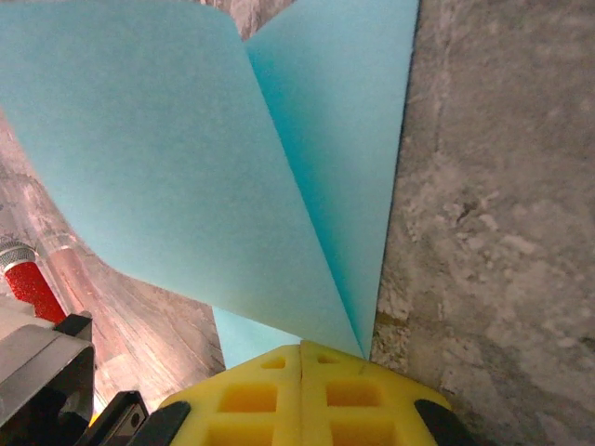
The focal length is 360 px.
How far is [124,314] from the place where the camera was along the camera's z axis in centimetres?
24.2

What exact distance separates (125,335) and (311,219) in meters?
0.25

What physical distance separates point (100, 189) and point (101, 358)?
1.400 ft

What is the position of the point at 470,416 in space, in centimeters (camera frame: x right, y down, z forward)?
(3.0, 3.4, 6.3)

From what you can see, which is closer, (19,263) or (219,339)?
(219,339)

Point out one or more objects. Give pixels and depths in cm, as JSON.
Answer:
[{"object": "paper", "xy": [232, 139], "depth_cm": 6.1}]

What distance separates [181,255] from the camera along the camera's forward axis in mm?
66

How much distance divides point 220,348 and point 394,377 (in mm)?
83

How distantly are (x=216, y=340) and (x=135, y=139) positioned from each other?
9.8cm

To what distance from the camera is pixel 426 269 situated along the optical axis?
0.196 ft

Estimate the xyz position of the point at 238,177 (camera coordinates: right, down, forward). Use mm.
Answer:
(-10, -8, 62)

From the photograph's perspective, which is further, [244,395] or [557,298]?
[244,395]

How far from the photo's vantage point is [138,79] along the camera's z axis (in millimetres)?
55

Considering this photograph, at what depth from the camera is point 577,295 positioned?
4.5 cm

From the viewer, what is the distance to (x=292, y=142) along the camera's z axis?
0.07 m

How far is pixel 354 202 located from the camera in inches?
2.52

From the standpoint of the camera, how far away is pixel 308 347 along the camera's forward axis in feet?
0.28
